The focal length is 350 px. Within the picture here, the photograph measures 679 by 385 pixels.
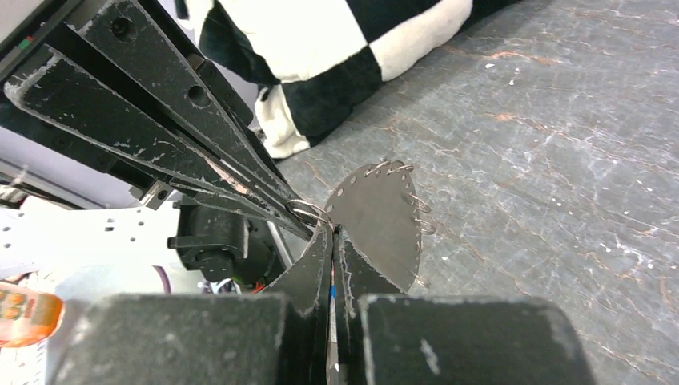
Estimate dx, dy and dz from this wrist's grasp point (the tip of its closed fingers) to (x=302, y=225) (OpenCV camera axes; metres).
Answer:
(-0.015, -0.002, 0.011)

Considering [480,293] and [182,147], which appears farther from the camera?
[480,293]

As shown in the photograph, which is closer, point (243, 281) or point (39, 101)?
point (39, 101)

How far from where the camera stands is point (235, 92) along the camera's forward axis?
0.605 ft

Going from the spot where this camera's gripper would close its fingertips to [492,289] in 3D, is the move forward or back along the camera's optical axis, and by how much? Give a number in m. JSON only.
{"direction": "forward", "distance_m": 0.202}

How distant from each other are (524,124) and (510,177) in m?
0.076

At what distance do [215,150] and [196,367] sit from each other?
4.94 inches

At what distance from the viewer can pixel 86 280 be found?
2.081 ft

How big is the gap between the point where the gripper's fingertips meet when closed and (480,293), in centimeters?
26.7

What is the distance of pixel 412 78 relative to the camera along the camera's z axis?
535 mm

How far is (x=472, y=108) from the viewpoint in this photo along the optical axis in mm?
464

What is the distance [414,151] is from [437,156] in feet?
0.108

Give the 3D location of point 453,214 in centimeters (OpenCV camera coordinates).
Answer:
(13.6, 2.4, 40.7)

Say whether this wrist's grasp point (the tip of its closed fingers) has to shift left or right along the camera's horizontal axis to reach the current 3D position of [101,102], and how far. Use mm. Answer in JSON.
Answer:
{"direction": "left", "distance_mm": 80}

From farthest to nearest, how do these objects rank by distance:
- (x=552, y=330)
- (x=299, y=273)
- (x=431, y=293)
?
(x=431, y=293), (x=299, y=273), (x=552, y=330)

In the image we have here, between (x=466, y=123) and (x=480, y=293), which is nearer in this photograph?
(x=480, y=293)

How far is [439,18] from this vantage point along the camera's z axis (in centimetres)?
43.9

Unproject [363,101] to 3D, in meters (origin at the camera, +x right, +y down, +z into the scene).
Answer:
(0.039, -0.141, 0.529)

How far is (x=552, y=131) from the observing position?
403mm

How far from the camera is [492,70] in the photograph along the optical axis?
0.479m

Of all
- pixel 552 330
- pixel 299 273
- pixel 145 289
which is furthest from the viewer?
pixel 145 289

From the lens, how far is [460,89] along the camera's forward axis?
48.7cm

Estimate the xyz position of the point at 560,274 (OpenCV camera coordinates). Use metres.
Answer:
(0.216, 0.078, 0.333)

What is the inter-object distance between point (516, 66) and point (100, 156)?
49.4 cm

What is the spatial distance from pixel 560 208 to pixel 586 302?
0.096 m

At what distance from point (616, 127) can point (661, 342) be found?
0.719 ft

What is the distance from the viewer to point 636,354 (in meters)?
0.284
